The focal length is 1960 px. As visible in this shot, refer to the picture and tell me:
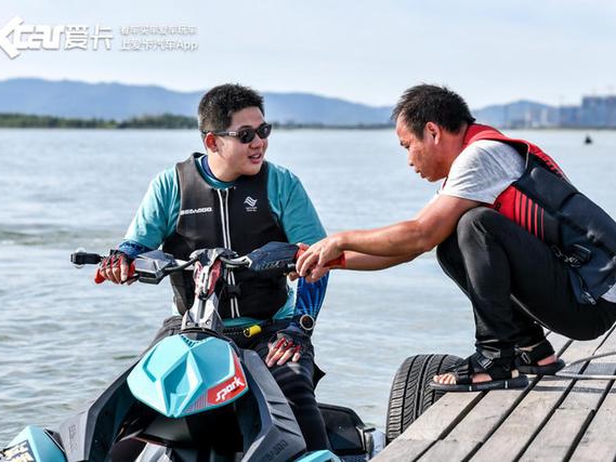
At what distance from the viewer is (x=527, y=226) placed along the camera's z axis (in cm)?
886

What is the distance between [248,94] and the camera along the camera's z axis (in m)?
9.12

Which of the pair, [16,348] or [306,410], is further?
[16,348]

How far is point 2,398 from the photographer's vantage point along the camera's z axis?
14.7m

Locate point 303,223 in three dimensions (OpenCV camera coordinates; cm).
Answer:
(-2, -4, 910)

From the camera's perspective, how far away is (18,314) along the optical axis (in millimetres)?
21062

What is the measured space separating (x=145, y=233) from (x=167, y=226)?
181 millimetres

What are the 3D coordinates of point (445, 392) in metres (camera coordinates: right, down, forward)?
(0.67, 0.79, 9.58)

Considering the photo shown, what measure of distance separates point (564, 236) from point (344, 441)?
1.35 metres

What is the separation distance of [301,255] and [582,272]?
1.58m

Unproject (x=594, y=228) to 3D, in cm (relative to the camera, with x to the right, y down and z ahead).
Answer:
(128, -1, 873)

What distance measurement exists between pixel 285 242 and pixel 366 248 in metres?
0.38

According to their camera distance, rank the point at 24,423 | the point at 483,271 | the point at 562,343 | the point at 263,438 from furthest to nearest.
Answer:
the point at 24,423, the point at 562,343, the point at 483,271, the point at 263,438

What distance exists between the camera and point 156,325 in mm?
20342

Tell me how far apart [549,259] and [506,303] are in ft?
0.94

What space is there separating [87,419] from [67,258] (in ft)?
74.8

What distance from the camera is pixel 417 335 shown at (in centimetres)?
1969

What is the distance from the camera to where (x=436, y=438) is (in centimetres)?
803

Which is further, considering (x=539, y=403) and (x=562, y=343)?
(x=562, y=343)

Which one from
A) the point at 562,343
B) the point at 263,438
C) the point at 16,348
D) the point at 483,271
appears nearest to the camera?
the point at 263,438

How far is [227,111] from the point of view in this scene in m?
9.01

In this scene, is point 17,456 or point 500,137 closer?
point 17,456

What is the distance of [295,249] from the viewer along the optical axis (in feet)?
26.2
